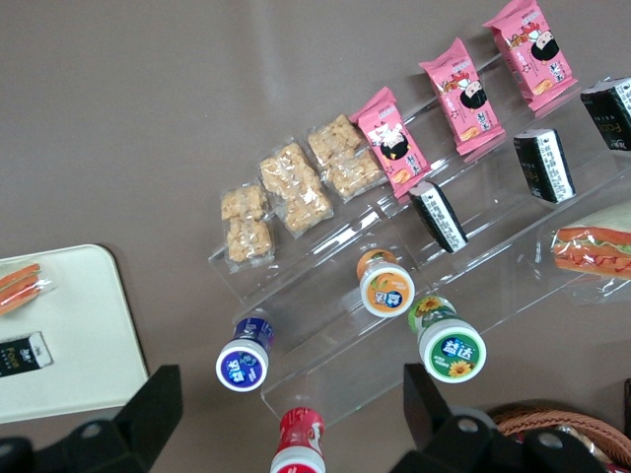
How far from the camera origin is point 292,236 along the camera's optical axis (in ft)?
1.802

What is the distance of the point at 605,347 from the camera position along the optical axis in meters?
0.571

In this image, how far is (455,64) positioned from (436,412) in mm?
435

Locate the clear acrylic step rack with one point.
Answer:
[473,267]

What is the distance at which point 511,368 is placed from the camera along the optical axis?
1.913 feet

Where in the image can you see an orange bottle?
(385, 284)

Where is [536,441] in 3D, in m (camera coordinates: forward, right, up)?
(0.090, 0.052, -0.049)

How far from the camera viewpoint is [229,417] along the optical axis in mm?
614

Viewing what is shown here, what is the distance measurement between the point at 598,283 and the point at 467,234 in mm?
176

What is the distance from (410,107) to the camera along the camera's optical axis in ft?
1.680

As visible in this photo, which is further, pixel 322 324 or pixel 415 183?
pixel 322 324

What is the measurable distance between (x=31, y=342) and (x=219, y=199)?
14.29 inches

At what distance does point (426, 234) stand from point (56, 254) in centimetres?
55.0

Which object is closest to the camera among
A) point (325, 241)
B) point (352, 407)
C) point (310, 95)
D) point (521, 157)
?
point (521, 157)

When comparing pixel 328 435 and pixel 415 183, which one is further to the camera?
pixel 328 435

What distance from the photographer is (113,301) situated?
57.9cm

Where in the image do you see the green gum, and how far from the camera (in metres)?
(449,340), 0.330 metres

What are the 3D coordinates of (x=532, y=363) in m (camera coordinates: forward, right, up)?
(0.580, 0.328, -0.194)

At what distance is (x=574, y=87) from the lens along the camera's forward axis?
1.630ft

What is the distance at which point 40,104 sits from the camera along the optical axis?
1.727 feet
